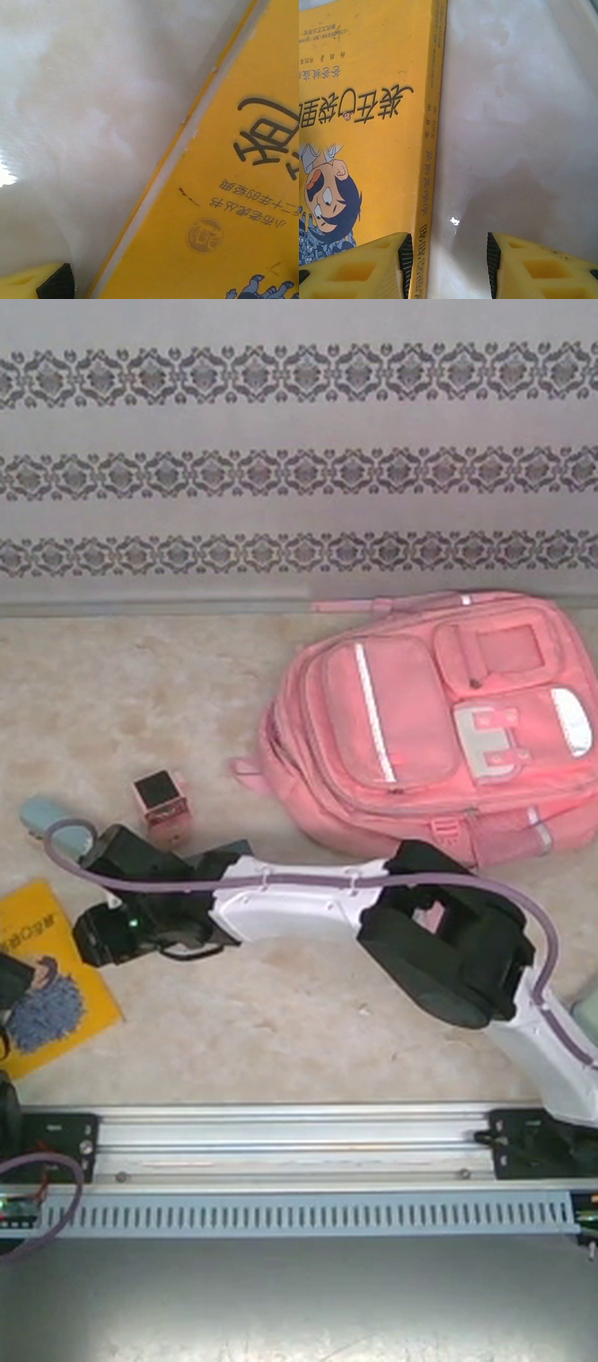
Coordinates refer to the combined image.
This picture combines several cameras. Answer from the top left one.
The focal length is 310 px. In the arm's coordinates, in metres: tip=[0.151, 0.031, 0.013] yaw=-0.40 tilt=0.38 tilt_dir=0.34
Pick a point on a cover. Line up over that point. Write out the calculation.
Cover: pixel (274, 135)
Going straight down, the gripper lands at: (192, 283)
Error right in the image ≈ 0.020 m
Error up in the image ≈ 0.044 m
Image right, in the arm's axes = (cos(yaw), sin(yaw)) = (cos(-0.40), sin(-0.40)) = (0.921, -0.389)
Image up, in the arm's axes = (-sin(yaw), cos(yaw)) = (0.389, 0.921)
Move = error right × image right + error up × image up = 0.020 × (0.921, -0.389) + 0.044 × (0.389, 0.921) = (0.036, 0.033) m
Goal = tip + move = (0.151, 0.031) + (0.036, 0.033) = (0.187, 0.064) m
Distance to move = √(0.036² + 0.033²) = 0.049 m
Lined up already (within 0.02 m)? 0.049 ≥ 0.02, so no
